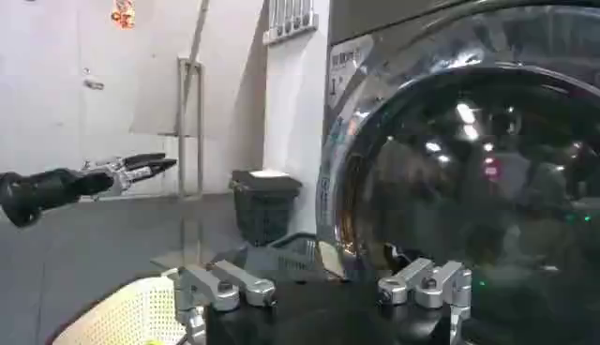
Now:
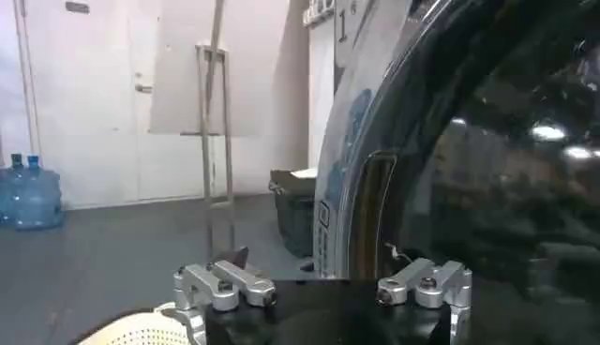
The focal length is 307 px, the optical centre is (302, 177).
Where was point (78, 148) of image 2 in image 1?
[14, 142]
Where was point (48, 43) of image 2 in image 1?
out of view
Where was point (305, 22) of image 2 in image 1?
[264, 42]
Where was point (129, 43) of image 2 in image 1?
[79, 38]
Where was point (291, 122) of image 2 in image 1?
[242, 127]
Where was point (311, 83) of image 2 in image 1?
[268, 95]
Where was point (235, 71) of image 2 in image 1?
[208, 82]
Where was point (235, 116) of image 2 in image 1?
[206, 121]
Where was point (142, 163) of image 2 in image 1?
[88, 161]
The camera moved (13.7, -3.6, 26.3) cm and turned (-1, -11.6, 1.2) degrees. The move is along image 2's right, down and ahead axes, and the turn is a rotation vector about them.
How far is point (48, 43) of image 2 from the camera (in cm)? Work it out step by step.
In image 1: out of view, so can't triangulate
Estimated depth ≈ 245.4 cm
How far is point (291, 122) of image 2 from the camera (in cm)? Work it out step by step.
In image 1: (242, 127)
Lens distortion: small
With the camera's turn undone = (242, 127) rotated by (1, 11.6, -1.2) degrees = (304, 123)
Disparity in x = 304 - 291 = 13 px
Pixels from centre = 304 - 302 = 2 px
Depth = (focal length · move right - pixels from centre · move ahead) / disparity = (307 · 13.7 - 2 · 26.3) / 13 = (4205.9 - 52.6) / 13 = 4153.3 / 13 = 319.5 cm
